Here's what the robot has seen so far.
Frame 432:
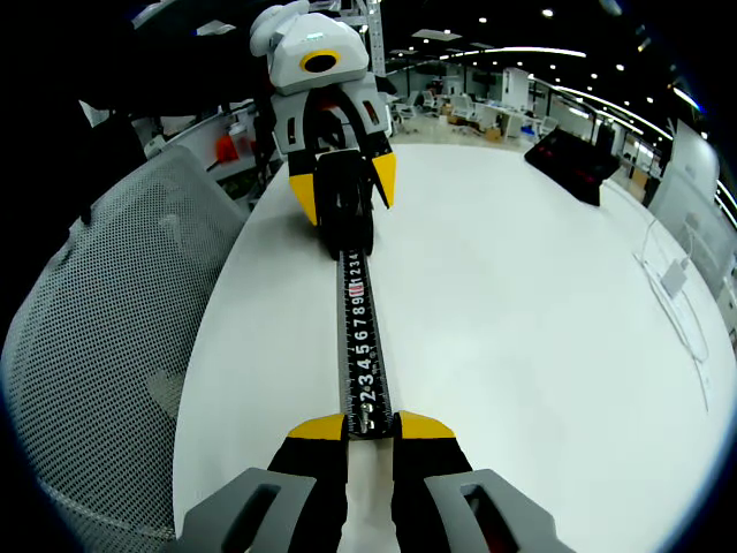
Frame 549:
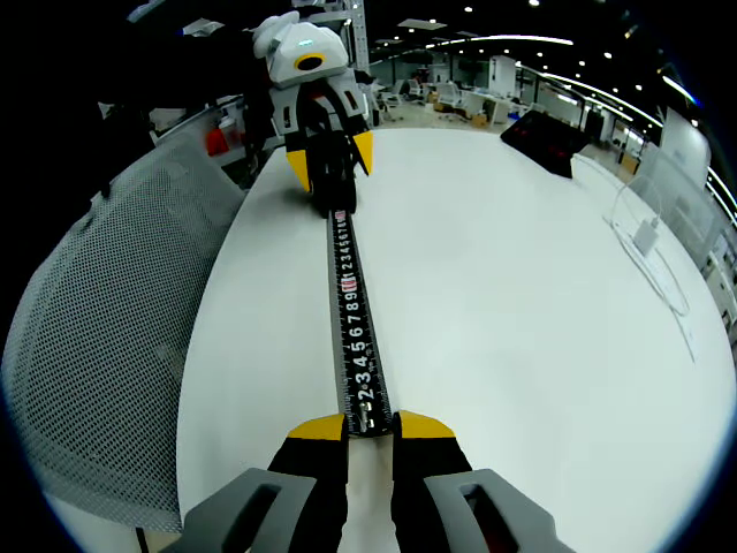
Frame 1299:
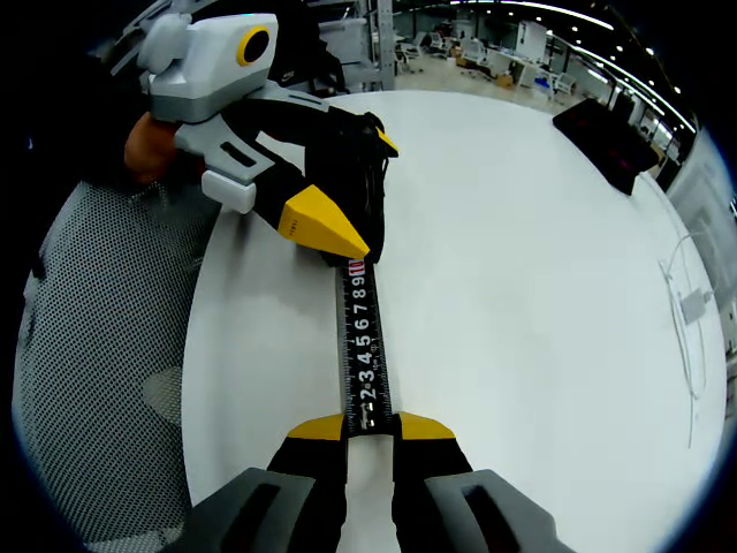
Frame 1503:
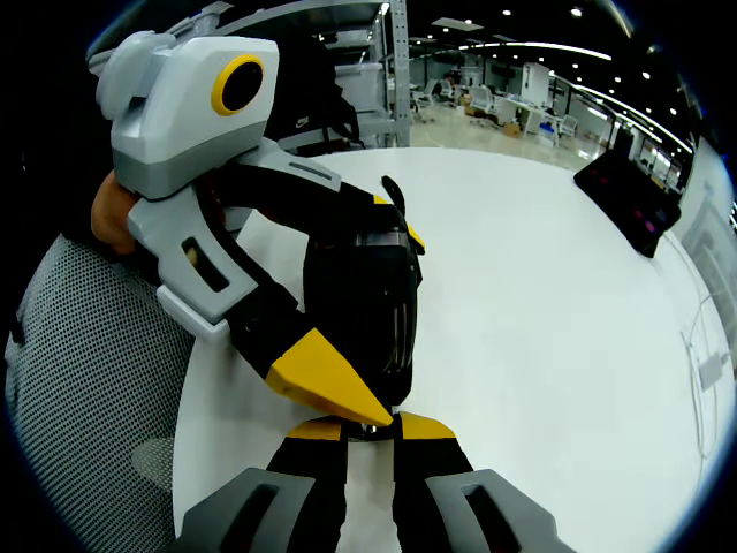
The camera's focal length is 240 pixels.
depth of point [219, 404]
132 mm.
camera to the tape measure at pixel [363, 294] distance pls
94 mm.
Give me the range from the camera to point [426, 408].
130 mm.
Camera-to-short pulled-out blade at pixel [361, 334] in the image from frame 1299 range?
124 mm.
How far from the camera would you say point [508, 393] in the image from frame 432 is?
126 mm.
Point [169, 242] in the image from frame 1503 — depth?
70 mm.
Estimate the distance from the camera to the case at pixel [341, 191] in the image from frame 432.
190 mm.
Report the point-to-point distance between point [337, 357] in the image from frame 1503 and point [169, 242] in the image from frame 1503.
82 mm.
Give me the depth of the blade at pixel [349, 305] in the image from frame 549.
166 mm.
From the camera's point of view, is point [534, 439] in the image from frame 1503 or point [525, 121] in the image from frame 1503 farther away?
Point [525, 121] in the image from frame 1503.
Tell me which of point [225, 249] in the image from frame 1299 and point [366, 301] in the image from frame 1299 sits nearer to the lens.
Point [366, 301] in the image from frame 1299.
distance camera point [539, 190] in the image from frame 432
322 mm.
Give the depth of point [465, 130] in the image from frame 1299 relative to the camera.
258 mm.
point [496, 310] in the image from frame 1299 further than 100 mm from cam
Yes.
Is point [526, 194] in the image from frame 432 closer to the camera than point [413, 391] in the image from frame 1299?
No.
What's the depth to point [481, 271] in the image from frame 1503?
193 mm.
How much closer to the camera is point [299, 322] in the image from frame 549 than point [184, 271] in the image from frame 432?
39 mm.
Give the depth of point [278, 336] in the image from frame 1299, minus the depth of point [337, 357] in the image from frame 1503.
59 mm.
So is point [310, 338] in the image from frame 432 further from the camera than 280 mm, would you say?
No.
